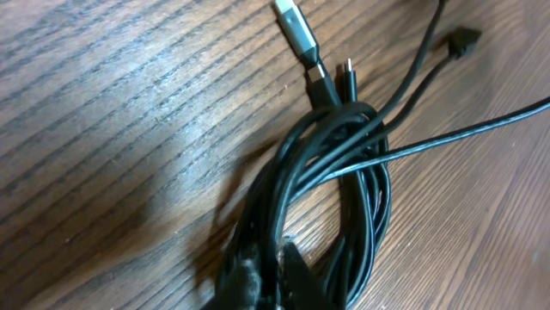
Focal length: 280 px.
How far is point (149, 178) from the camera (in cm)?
11.0
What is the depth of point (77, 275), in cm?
10.0
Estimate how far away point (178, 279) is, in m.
0.116
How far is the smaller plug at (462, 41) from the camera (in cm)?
19.4
